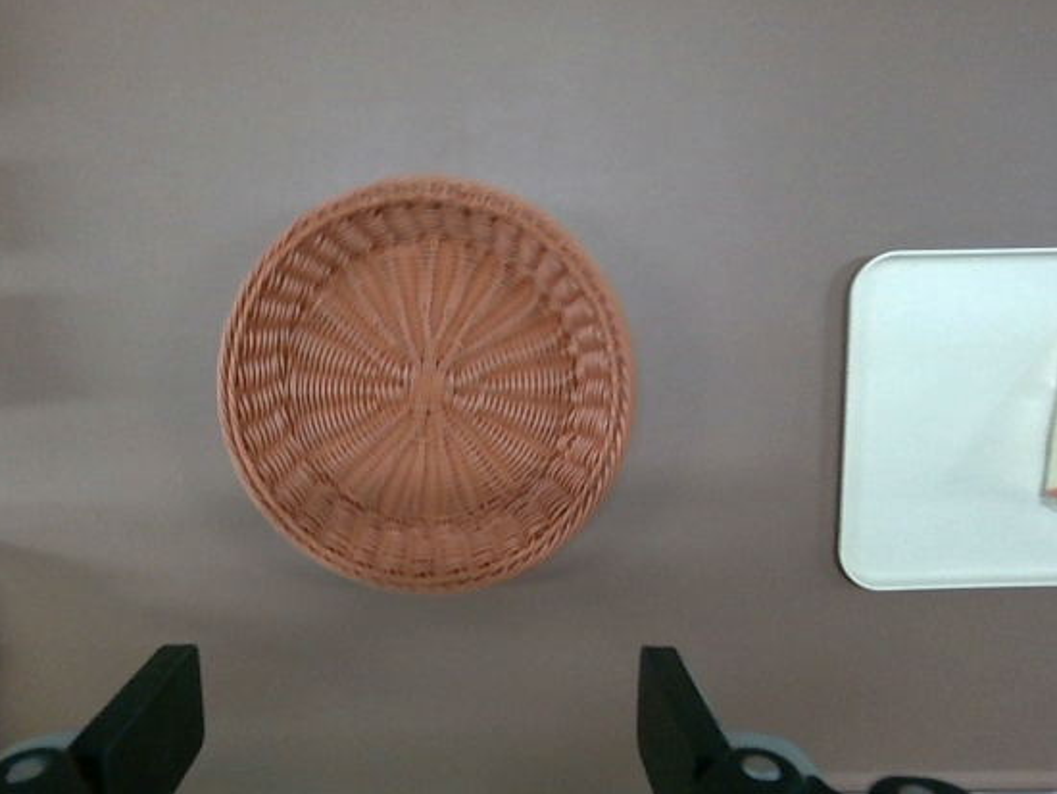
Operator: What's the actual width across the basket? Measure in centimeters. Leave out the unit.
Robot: 29.3
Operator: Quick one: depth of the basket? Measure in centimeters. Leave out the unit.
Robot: 56.4
